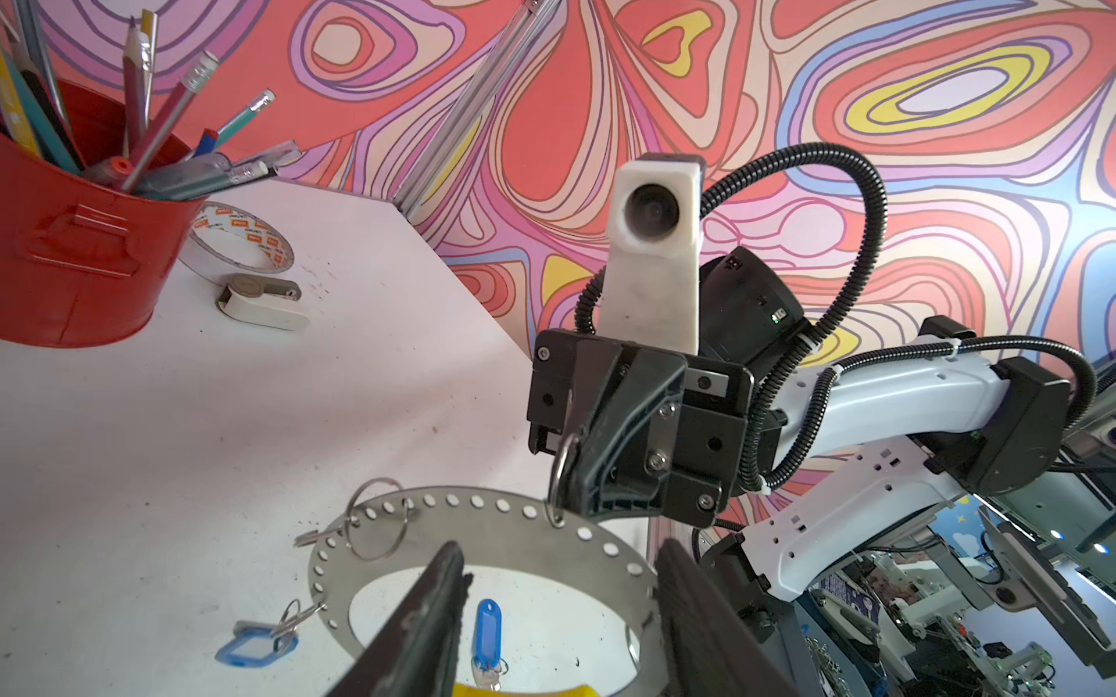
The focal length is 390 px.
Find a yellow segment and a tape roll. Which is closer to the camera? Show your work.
Yellow segment: pixel (877, 117), depth ≈ 58.9 cm
Tape roll: pixel (234, 243), depth ≈ 39.8 cm
Depths: 39.8 < 58.9
Closer to the camera: tape roll
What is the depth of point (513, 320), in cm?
80.6
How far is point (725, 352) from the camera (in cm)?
23.8
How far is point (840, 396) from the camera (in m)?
0.299
